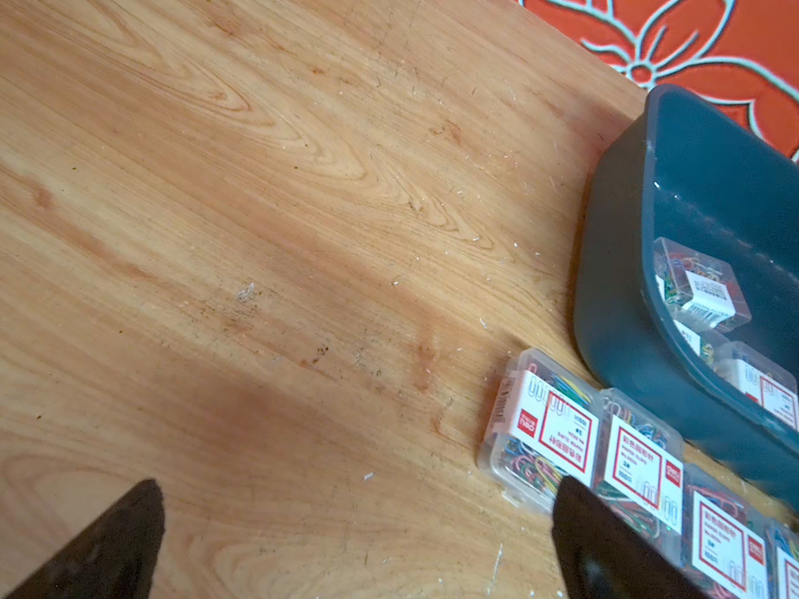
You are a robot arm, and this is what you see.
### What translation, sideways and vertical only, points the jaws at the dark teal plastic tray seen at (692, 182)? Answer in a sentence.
Pointing the fingers straight at the dark teal plastic tray seen at (692, 182) calls for a shift of 29.5 cm to the right and 0.4 cm up.

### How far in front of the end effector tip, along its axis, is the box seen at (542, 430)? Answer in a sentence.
In the pointing direction, the distance still to close between the jaws and the box seen at (542, 430) is 8.0 cm.

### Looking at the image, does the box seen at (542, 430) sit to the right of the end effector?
Yes

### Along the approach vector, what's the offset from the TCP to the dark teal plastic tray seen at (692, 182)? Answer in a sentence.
The fingertips would come level with the dark teal plastic tray seen at (692, 182) after a forward move of 27.9 cm.

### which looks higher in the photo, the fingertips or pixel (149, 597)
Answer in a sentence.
In the photo, the fingertips appear higher than pixel (149, 597).

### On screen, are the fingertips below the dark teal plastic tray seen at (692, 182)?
Yes.

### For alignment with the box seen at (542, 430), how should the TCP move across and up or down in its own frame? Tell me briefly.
You'd move 9.3 cm to the right and 6.4 cm down.

